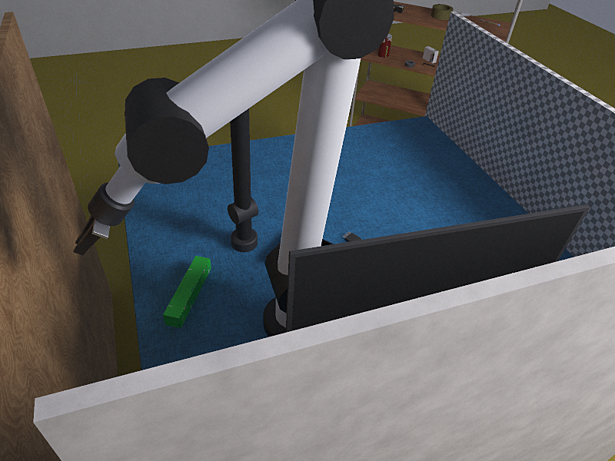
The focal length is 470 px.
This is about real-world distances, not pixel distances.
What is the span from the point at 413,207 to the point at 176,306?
80.0 cm

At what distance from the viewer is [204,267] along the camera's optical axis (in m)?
1.209

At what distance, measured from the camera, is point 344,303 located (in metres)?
0.843

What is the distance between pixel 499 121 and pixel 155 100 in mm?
1262

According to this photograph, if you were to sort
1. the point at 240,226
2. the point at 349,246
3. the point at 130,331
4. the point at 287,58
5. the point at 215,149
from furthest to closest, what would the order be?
the point at 130,331 → the point at 215,149 → the point at 240,226 → the point at 349,246 → the point at 287,58

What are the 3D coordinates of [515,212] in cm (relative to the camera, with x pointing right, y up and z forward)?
(66.8, 5.8, 151.2)

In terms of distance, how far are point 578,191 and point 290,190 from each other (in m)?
0.915

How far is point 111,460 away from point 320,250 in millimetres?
406

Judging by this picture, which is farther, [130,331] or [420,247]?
[130,331]

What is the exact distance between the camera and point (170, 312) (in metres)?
1.101

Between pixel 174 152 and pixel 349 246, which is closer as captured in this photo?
pixel 174 152

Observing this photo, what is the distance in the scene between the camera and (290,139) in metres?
1.760

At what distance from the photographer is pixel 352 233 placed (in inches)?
54.27

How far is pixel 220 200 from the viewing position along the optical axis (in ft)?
4.841

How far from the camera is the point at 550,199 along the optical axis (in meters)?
1.418

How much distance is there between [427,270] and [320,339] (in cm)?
47.3

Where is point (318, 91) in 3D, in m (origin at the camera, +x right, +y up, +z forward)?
(0.017, 0.210, 0.710)

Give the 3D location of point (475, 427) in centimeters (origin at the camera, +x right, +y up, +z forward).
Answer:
(26.3, -30.9, 73.7)

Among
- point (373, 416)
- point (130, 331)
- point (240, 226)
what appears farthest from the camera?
point (130, 331)

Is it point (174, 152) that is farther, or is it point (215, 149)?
point (215, 149)

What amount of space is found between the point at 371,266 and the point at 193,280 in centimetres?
55.1

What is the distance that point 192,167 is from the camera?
0.665 metres

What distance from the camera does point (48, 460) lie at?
32.50 inches
